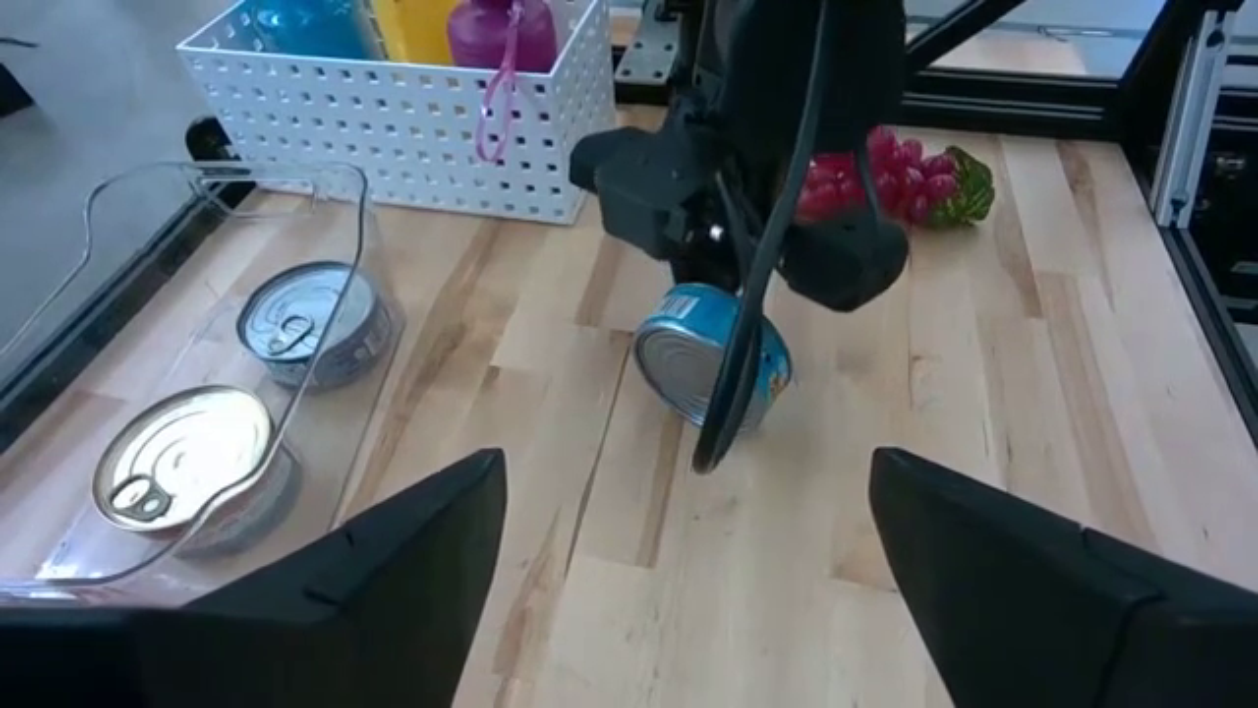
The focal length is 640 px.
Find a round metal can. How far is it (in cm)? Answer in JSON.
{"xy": [289, 305], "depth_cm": 40.5}
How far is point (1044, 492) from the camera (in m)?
0.342
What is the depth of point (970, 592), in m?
0.080
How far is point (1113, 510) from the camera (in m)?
0.334
